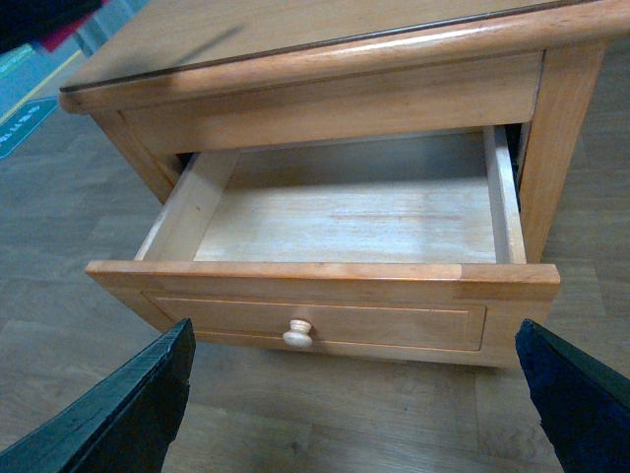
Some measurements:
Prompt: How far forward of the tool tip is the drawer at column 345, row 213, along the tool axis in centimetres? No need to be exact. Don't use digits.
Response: Thirty-four centimetres

